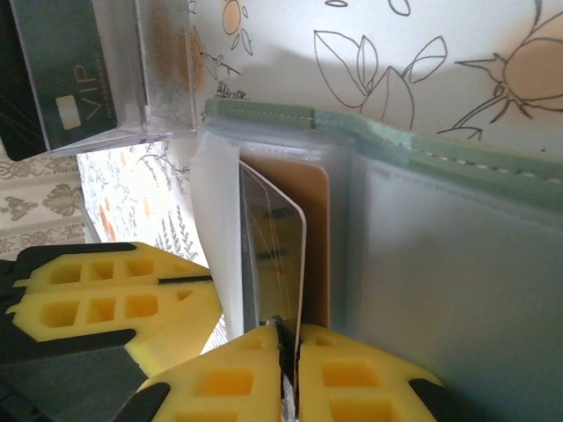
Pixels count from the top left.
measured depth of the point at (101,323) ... 10.5 centimeters
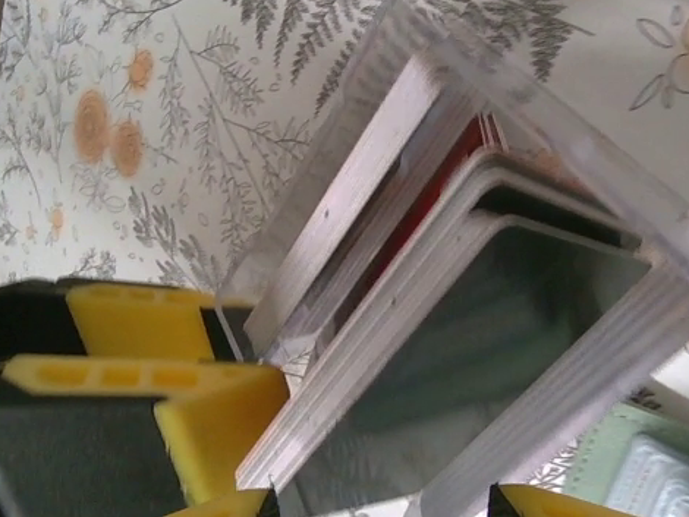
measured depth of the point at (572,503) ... 7.6 centimeters
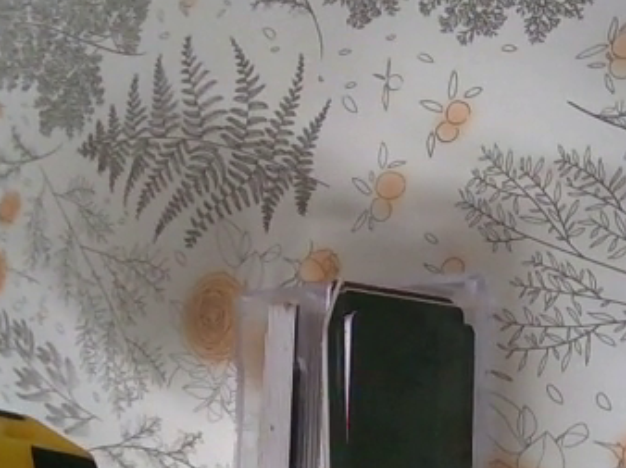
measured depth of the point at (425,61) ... 28.6 centimeters
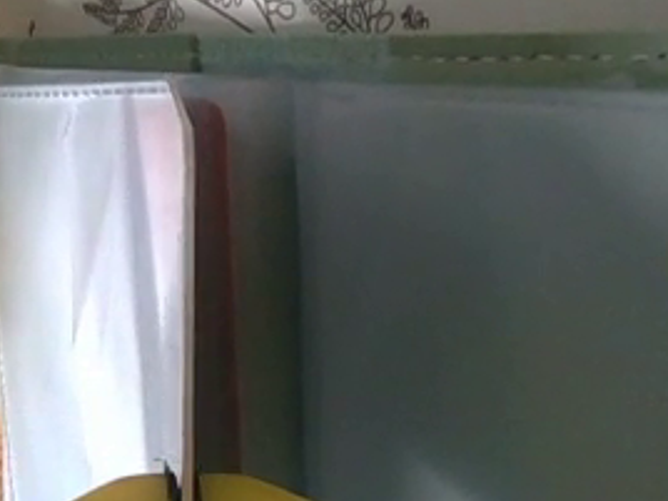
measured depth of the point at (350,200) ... 11.2 centimeters
